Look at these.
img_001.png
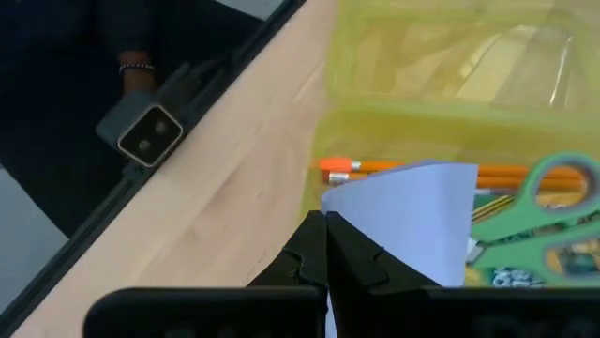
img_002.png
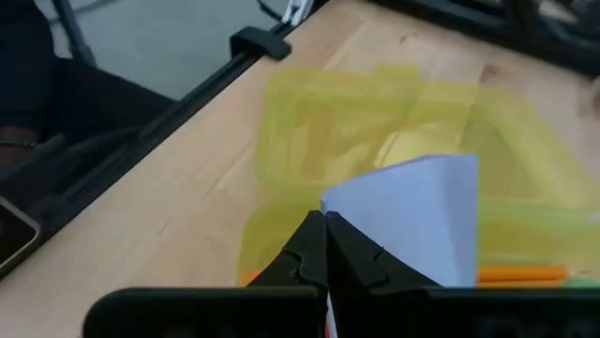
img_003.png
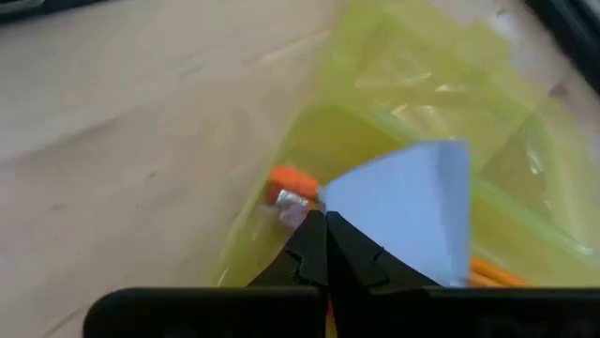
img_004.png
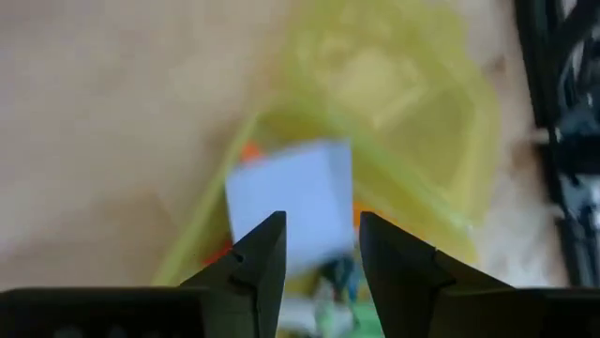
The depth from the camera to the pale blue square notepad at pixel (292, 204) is 16 cm.
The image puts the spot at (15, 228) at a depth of 12 cm.
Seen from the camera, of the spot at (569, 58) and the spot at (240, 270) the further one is the spot at (569, 58).
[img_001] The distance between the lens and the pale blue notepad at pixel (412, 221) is 13 cm.
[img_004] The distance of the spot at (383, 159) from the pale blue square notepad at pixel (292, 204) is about 10 cm.
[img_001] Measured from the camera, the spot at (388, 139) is 24 cm away.
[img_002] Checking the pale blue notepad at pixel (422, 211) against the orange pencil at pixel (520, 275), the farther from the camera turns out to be the orange pencil.
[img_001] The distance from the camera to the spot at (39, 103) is 50 cm.
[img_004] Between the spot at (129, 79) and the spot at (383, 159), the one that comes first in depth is the spot at (129, 79).
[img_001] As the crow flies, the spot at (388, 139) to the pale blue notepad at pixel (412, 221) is 12 cm.
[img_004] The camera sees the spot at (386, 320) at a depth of 8 cm.
